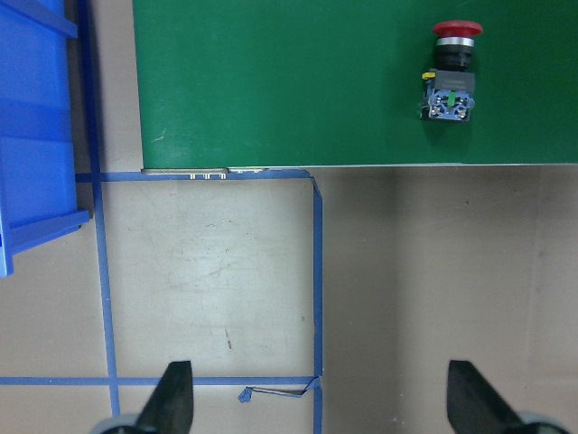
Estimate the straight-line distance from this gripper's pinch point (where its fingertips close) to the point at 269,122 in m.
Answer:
0.260

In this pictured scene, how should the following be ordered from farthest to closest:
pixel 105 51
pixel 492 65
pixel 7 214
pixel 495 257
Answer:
pixel 495 257, pixel 105 51, pixel 492 65, pixel 7 214

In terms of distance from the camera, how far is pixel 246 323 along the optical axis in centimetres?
48.0

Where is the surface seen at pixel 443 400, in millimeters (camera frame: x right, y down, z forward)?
(179, 214, 491)

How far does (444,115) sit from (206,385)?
1.280 feet

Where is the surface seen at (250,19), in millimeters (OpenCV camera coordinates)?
(-35, -172, 362)

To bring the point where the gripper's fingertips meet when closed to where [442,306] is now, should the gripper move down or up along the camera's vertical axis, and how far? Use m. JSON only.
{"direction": "down", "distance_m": 0.042}

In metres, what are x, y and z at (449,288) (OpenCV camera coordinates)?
(0.177, 0.079, 0.470)

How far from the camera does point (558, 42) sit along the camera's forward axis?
0.361 m

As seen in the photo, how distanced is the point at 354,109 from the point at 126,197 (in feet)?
0.859

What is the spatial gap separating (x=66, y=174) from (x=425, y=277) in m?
0.400

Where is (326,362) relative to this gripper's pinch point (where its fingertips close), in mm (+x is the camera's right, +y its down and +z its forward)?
(28, 109, 325)

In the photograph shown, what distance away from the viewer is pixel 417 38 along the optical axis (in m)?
0.365

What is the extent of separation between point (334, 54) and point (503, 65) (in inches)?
5.84

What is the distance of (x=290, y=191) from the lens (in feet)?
1.492

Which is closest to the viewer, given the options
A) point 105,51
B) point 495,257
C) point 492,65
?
point 492,65

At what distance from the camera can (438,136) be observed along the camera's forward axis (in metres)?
0.374

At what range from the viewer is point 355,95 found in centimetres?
37.1

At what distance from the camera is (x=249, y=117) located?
14.73 inches

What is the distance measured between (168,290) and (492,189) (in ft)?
1.228

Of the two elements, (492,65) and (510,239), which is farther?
(510,239)

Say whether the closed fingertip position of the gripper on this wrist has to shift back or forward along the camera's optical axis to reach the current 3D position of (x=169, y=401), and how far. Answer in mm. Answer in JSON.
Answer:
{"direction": "back", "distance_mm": 42}

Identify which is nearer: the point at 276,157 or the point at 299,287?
the point at 276,157

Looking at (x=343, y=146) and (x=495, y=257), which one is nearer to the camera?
(x=343, y=146)

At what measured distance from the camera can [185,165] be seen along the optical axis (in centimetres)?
38.0

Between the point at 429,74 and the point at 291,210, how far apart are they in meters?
0.193

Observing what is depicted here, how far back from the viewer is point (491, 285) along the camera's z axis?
1.536 ft
